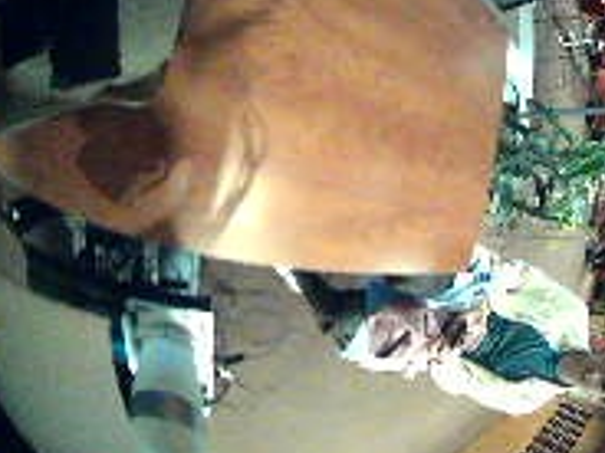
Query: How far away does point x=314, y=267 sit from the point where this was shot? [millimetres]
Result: I'd say 347 millimetres.
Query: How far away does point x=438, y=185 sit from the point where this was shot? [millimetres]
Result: I'd say 373 millimetres.
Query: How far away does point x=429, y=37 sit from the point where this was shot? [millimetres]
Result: I'd say 291 millimetres.
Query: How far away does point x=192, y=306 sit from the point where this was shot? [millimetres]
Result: I'd say 378 millimetres.
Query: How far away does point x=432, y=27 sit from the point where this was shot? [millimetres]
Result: I'd say 286 millimetres.
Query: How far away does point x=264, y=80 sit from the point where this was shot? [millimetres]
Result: I'd say 262 millimetres.
